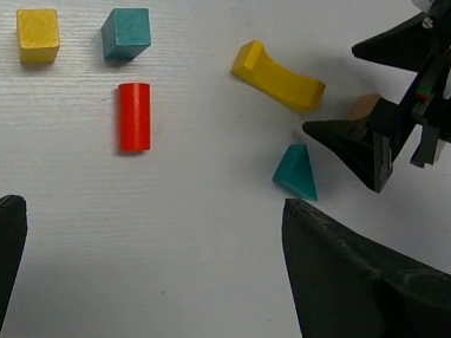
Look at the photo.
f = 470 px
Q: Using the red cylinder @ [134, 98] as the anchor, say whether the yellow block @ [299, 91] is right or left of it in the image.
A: Right.
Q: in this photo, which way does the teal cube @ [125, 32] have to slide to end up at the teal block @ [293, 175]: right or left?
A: Right.
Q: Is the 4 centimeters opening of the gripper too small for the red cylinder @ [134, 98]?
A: No.
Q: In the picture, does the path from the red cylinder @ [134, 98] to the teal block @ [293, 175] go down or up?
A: Down.
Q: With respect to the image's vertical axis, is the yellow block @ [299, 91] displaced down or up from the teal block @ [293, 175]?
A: Up.
